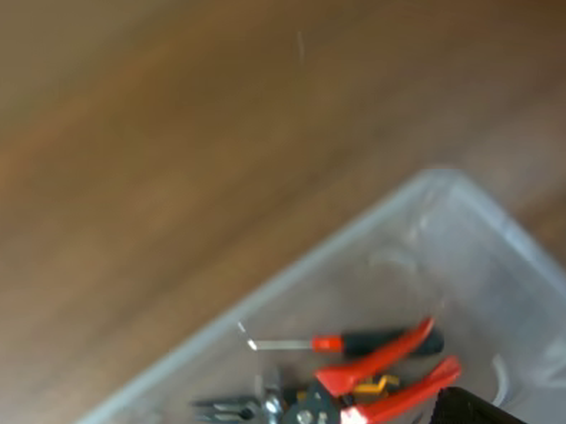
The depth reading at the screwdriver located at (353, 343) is 14.4 inches.
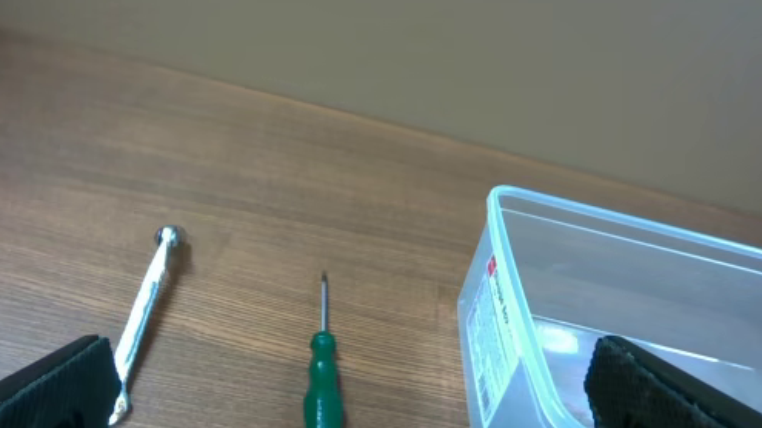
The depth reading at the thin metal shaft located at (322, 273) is 14.3 inches.
